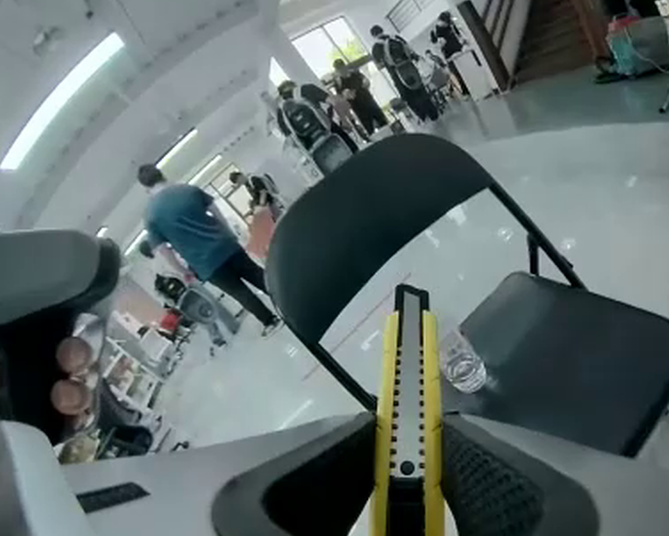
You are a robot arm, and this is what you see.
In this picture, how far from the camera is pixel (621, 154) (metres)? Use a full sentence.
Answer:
The distance between the lens and pixel (621, 154) is 0.805 metres.
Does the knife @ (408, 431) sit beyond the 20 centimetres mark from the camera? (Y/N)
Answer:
N
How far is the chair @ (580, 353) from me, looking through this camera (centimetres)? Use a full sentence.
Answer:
Looking through the camera, the chair @ (580, 353) is about 28.3 centimetres away.
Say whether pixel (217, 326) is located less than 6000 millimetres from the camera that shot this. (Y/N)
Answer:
Y
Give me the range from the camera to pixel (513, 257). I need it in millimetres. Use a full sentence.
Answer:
The z-distance from the camera to pixel (513, 257) is 1136 millimetres.
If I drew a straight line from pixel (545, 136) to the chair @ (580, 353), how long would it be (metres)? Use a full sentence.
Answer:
Measured point to point, pixel (545, 136) and the chair @ (580, 353) are 1.596 metres apart.
